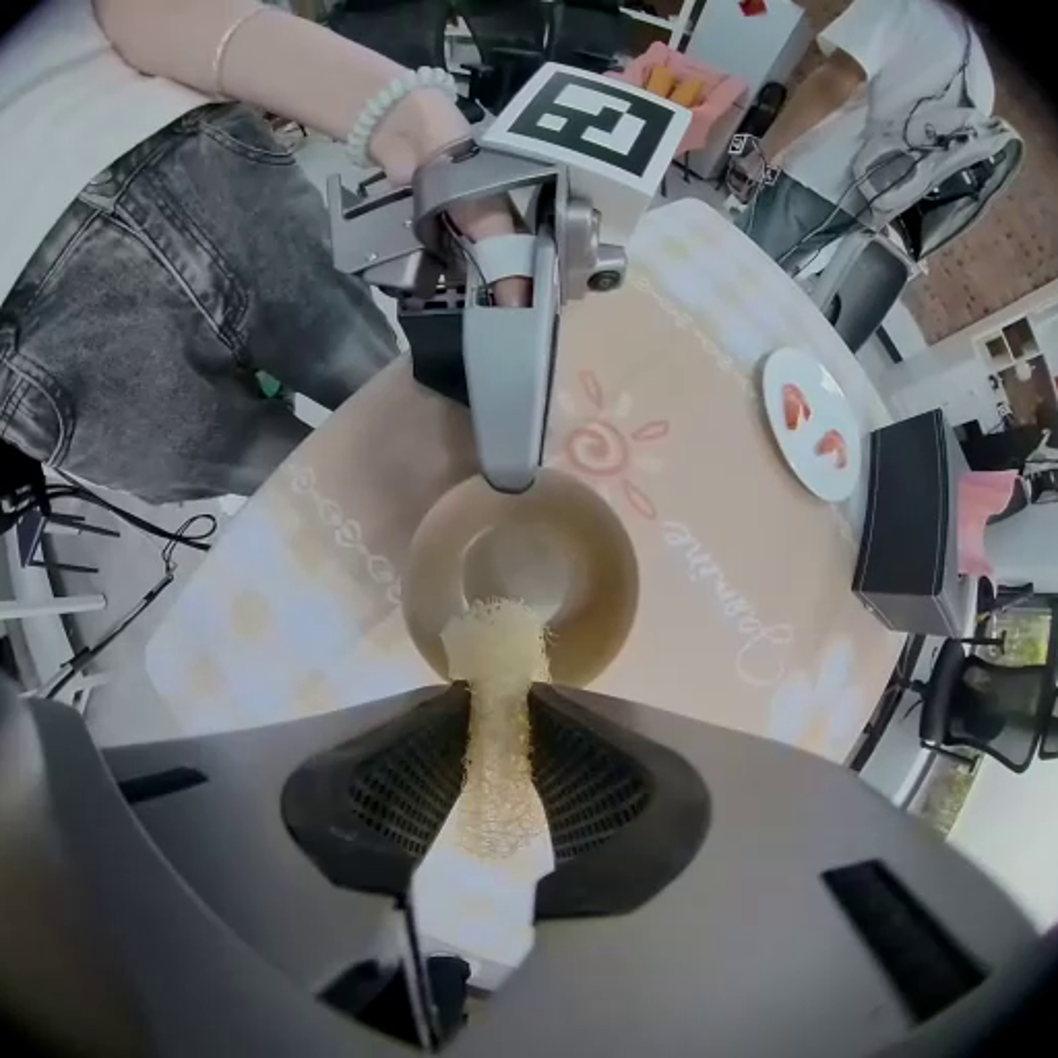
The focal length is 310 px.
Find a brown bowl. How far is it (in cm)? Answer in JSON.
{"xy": [550, 546], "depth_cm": 19.5}
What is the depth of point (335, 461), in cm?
20.3
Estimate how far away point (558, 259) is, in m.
0.11
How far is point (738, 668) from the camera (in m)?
0.20
